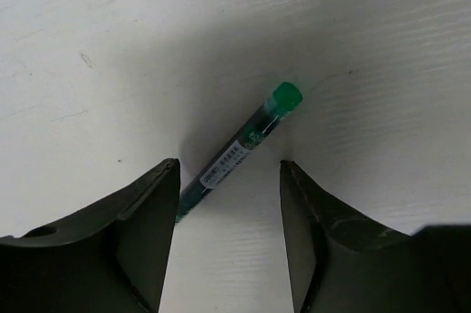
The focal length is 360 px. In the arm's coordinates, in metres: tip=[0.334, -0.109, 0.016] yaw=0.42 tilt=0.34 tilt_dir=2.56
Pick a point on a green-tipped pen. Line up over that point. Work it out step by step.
Green-tipped pen: pixel (246, 141)
Going straight down, the gripper lands at: (228, 168)
Gap right in the picture ≈ 0.009 m
Gap up in the picture ≈ 0.017 m
Picture right, in the arm's axes = (cos(yaw), sin(yaw)) = (cos(0.42), sin(0.42)) = (0.913, 0.408)
Picture up, in the arm's axes = (-sin(yaw), cos(yaw)) = (-0.408, 0.913)
Move = gap right × picture right + gap up × picture up = 0.009 × (0.913, 0.408) + 0.017 × (-0.408, 0.913) = (0.001, 0.019) m
Goal = tip + move = (0.334, -0.109) + (0.001, 0.019) = (0.335, -0.090) m
Length of the move = √(0.001² + 0.019²) = 0.019 m
Already lined up (within 0.02 m)? 0.019 < 0.02, so yes
